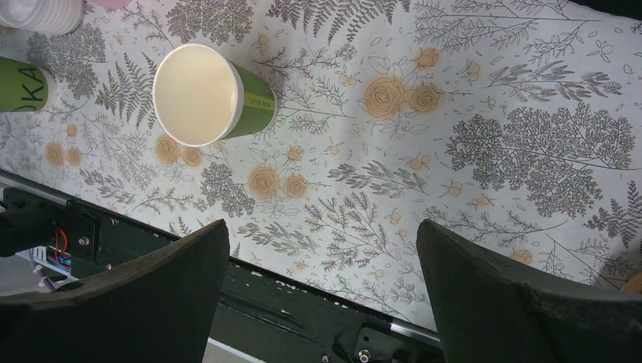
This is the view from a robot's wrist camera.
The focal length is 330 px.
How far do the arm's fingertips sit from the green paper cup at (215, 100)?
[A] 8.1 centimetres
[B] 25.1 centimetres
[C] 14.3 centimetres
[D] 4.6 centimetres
[B] 25.1 centimetres
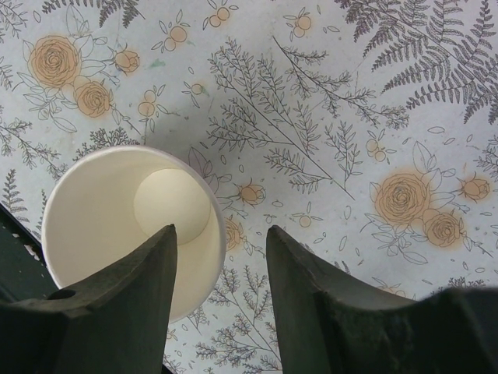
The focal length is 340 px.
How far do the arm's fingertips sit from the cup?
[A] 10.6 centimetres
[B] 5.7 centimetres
[A] 10.6 centimetres
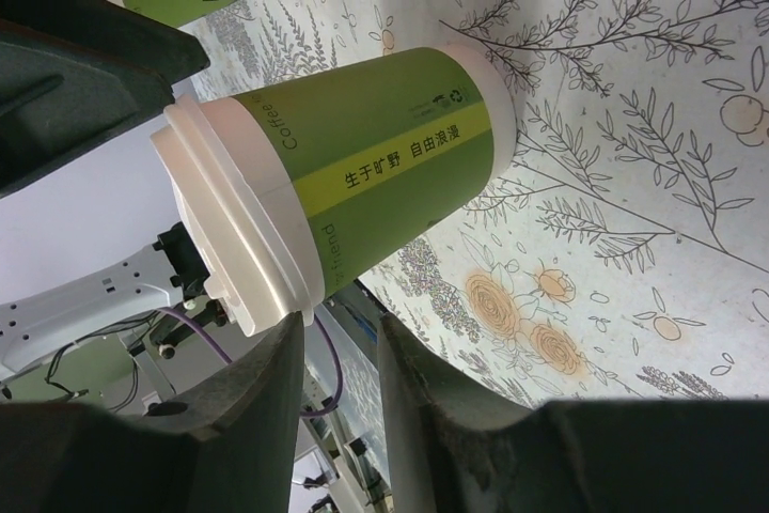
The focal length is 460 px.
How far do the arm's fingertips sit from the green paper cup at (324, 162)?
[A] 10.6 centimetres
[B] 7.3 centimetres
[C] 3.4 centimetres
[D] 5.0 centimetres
[D] 5.0 centimetres
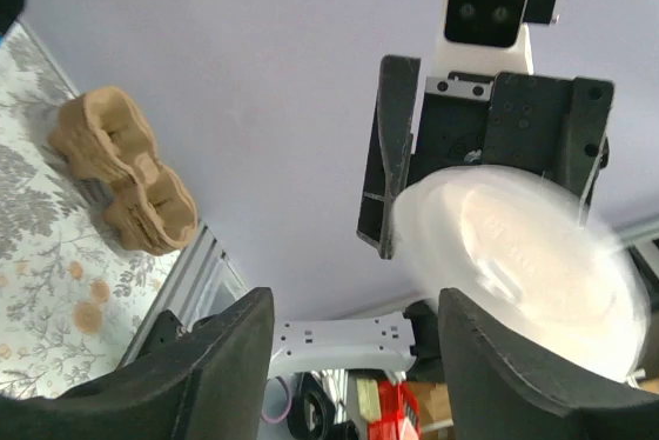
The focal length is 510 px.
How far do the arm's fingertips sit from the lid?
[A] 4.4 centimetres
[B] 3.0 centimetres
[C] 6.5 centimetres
[C] 6.5 centimetres
